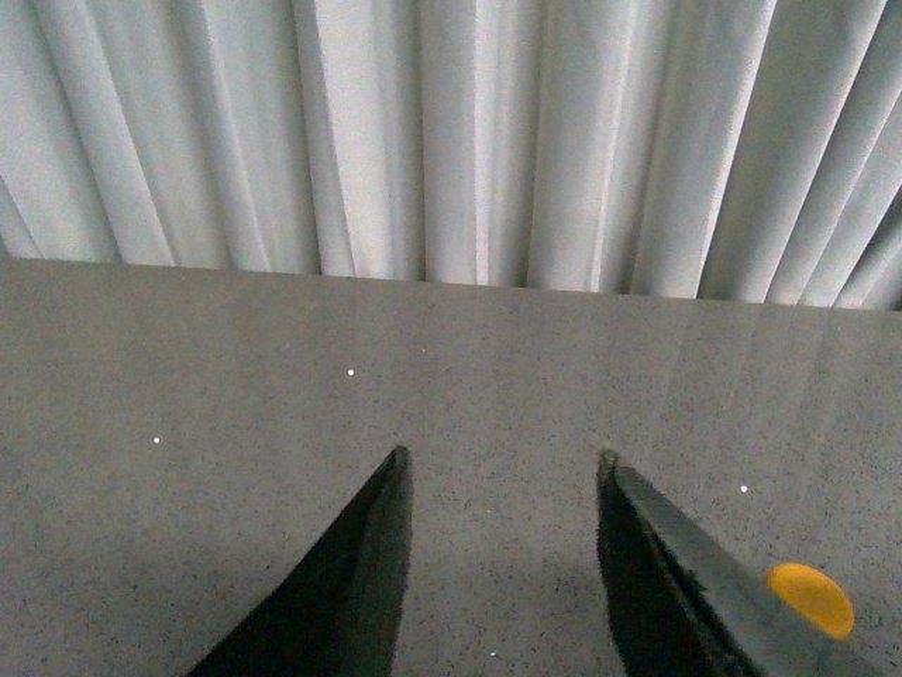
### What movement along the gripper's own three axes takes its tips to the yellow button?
Reaching the yellow button means the fingers travel 16.6 cm right, 16.9 cm down and 9.7 cm forward.

